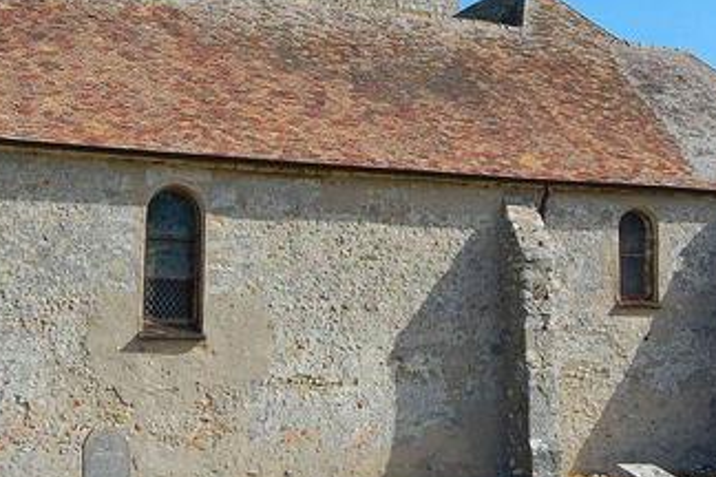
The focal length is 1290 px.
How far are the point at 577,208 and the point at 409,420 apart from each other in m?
4.58

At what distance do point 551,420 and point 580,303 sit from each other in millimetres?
2212

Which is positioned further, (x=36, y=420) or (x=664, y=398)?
(x=664, y=398)

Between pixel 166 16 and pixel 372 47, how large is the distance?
3.69 m

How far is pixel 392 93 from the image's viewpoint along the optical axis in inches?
854

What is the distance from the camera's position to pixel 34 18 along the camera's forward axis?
2026 centimetres

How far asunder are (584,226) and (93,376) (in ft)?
27.6

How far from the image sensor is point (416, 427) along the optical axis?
20.0 m

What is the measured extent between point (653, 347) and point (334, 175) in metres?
6.39

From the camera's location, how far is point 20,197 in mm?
17802

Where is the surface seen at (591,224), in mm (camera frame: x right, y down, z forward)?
(3887, -245, 21562)

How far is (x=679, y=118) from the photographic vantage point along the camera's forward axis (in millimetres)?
24247

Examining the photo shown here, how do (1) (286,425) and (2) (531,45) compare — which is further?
(2) (531,45)

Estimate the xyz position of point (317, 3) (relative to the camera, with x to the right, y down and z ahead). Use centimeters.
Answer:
(-75, -431, 2346)

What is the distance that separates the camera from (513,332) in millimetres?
20410

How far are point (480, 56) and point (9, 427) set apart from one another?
10969 mm

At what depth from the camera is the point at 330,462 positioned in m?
19.4

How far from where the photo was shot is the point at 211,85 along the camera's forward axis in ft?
66.4

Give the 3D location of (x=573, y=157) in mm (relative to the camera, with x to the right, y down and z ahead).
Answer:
(3633, -1360, 21703)

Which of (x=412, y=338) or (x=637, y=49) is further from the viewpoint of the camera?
(x=637, y=49)

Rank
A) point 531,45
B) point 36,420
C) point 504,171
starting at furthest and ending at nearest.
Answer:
point 531,45, point 504,171, point 36,420

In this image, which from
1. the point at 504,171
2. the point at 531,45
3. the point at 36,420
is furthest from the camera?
the point at 531,45

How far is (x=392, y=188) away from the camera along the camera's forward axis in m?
20.1
